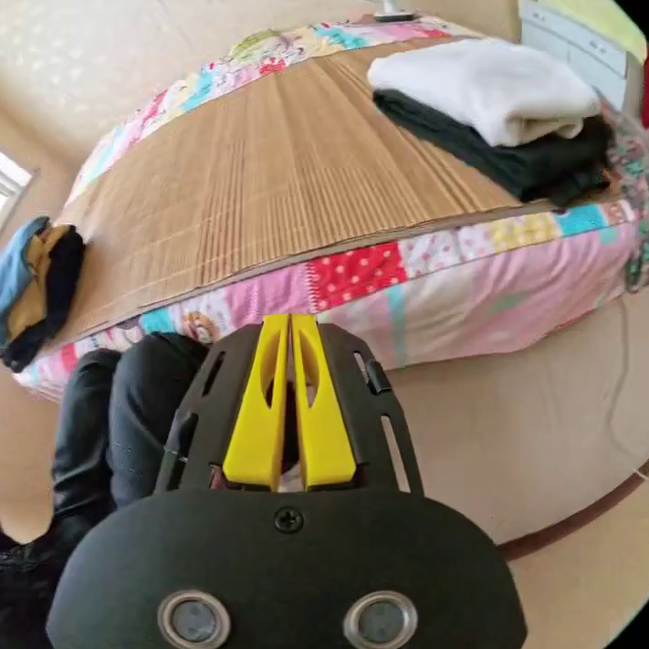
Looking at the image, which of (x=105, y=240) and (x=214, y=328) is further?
(x=105, y=240)

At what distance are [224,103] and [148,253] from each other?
60.8 cm

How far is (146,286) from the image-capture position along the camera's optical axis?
38.4 centimetres

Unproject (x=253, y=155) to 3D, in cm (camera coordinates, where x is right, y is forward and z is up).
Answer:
(-13.2, 42.8, 33.8)

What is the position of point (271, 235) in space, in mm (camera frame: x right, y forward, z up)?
(-71, 334, 124)

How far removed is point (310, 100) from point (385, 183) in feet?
1.223

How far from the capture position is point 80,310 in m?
0.436

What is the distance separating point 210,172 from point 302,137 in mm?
210

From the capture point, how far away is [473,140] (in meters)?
0.300

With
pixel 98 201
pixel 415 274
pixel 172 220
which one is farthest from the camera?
pixel 98 201

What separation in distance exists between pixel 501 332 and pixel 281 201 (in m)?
0.447

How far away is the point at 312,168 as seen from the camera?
14.55 inches

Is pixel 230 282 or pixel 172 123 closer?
pixel 230 282

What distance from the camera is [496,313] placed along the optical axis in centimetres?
35.0

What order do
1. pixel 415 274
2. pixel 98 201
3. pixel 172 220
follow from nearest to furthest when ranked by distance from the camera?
pixel 415 274 < pixel 172 220 < pixel 98 201

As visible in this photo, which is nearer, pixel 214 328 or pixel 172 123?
pixel 214 328

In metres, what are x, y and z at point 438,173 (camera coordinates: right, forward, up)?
(0.169, 0.311, 0.211)

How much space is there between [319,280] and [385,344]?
0.162 m

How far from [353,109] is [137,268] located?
54.8cm

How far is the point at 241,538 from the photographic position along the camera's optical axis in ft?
0.127

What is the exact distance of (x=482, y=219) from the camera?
0.276 meters

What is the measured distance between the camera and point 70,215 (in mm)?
702

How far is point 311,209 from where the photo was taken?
33.4 cm
